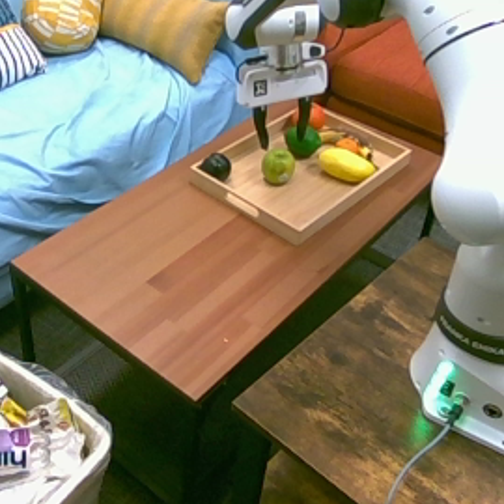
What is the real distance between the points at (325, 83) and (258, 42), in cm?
25.6
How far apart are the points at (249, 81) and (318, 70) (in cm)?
16.1
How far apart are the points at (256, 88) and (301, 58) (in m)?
0.104
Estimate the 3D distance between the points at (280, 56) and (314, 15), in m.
0.130
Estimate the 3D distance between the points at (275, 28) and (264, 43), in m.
0.033
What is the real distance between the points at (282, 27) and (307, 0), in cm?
15.1
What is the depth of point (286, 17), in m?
1.312
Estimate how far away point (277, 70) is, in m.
1.455
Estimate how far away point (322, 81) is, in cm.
150.9
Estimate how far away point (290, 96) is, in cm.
148.7
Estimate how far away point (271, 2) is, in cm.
119.8
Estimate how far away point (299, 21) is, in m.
1.318
